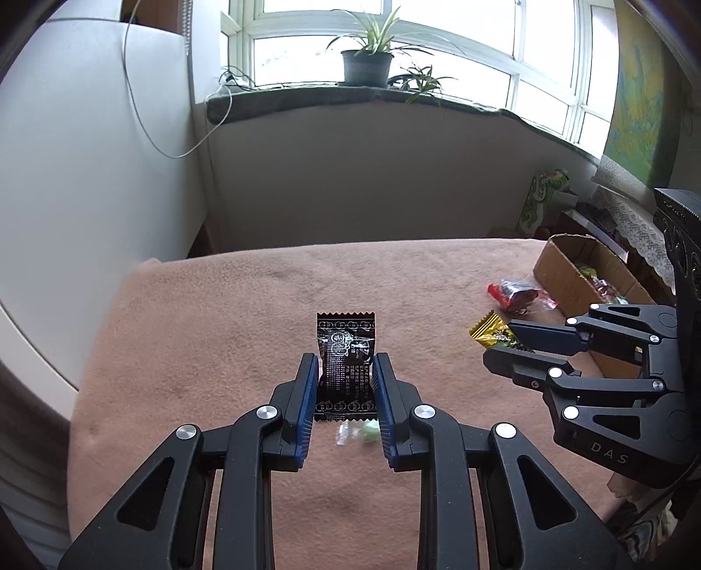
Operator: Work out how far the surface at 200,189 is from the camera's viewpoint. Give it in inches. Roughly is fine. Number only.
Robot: 24
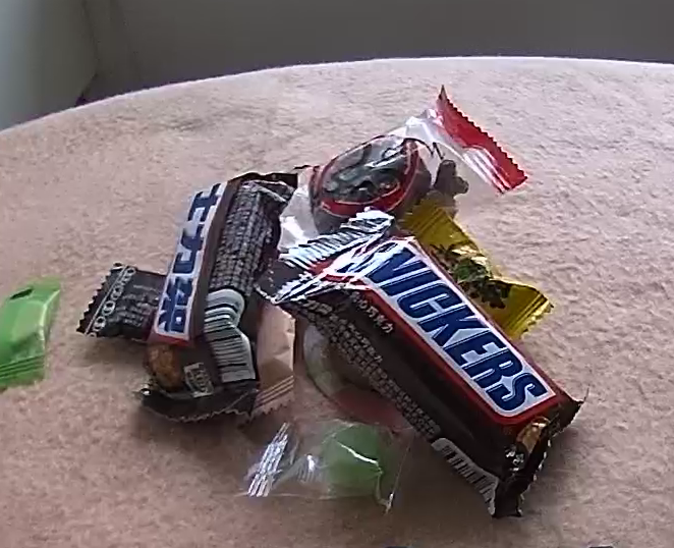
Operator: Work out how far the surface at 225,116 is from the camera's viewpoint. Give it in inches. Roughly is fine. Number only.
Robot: 11
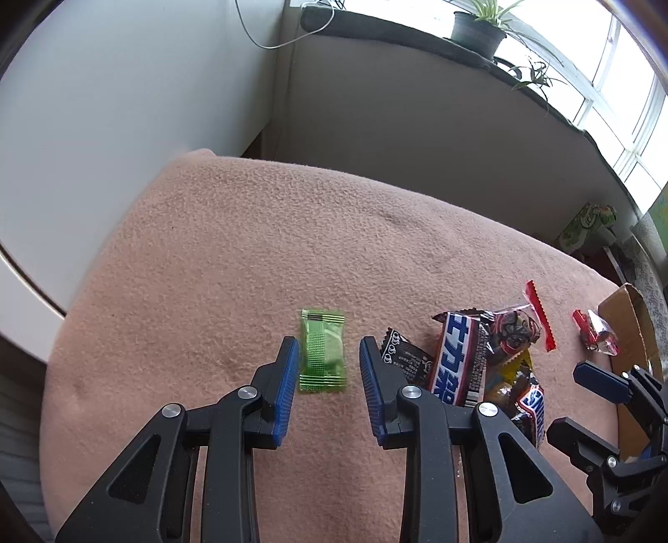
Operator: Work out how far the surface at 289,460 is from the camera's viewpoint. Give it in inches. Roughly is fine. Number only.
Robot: 4
